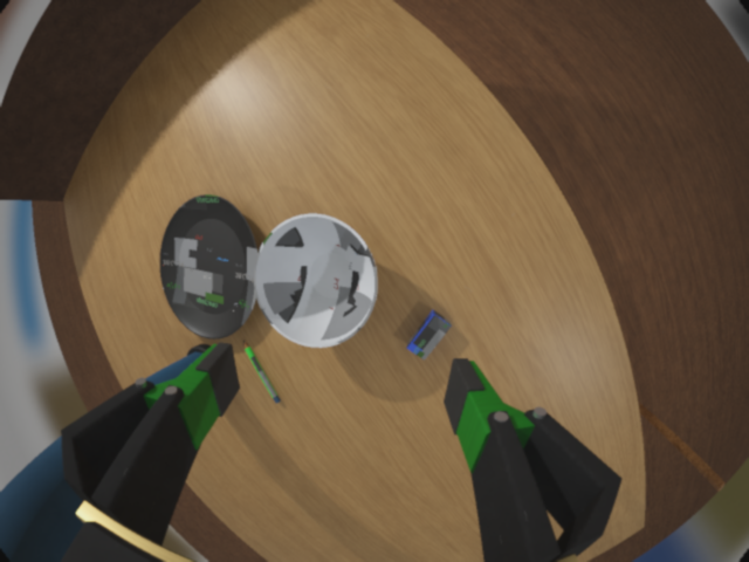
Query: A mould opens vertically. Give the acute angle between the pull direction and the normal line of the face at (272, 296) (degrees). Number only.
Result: 69
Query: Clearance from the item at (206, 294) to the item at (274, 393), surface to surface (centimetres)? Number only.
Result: 2.3
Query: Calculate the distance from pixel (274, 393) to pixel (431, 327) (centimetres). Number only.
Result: 26.2
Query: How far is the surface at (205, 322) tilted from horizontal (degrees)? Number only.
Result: 25
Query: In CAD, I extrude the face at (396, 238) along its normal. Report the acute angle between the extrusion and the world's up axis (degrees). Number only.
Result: 0
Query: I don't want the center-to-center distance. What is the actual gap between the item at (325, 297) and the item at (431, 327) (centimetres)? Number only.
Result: 6.9
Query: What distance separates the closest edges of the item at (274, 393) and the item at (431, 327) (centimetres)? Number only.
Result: 22.2
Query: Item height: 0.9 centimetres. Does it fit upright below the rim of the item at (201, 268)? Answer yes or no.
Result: yes
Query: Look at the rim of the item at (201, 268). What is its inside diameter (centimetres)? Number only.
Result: 22.0
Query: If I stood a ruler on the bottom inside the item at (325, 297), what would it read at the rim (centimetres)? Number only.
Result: 6.9
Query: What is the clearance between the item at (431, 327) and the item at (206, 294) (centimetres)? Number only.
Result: 21.1
